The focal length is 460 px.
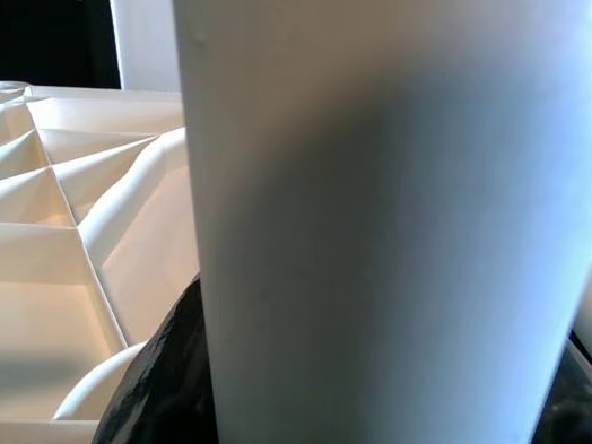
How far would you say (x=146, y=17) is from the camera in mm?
582

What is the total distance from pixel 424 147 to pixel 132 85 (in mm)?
642

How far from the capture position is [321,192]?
0.161 feet

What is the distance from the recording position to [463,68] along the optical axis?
1.68 inches

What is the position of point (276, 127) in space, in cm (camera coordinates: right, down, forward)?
(-0.2, -1.0, 4.8)

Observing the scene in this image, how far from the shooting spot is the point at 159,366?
61 millimetres

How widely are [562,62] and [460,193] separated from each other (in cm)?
1.5

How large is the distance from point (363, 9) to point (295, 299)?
1.25 inches

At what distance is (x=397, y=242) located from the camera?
0.050 meters

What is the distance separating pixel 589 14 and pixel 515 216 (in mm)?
20

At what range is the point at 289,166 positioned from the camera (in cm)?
4.9

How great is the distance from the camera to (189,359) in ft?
0.204

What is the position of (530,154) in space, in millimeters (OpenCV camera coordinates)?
(24, -7, 46)

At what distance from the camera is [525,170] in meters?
0.046

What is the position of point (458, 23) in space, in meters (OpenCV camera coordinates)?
(0.015, -0.018, 0.041)

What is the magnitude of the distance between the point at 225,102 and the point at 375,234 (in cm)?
2.2

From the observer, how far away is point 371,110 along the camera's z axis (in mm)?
45
